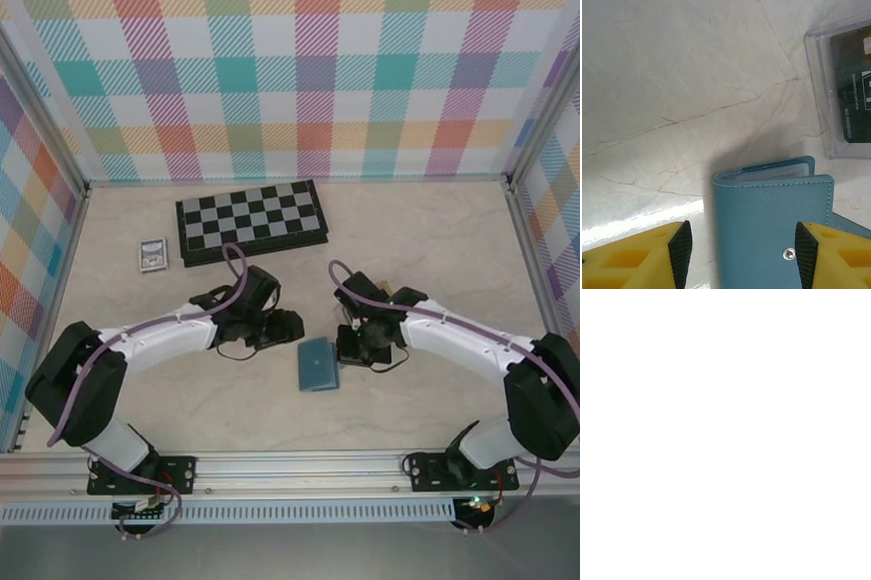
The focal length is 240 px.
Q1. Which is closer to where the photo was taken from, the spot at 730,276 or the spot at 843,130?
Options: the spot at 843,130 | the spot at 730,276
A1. the spot at 730,276

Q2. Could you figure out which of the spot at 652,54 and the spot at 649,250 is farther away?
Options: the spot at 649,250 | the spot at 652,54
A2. the spot at 652,54

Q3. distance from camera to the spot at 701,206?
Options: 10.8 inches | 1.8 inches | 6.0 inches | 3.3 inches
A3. 6.0 inches

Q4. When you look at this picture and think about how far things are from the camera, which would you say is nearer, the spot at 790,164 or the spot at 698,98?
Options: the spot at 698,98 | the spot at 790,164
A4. the spot at 698,98

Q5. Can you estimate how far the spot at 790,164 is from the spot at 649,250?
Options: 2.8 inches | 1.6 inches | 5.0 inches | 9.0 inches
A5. 5.0 inches

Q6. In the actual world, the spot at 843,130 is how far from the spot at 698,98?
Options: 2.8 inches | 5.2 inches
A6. 5.2 inches

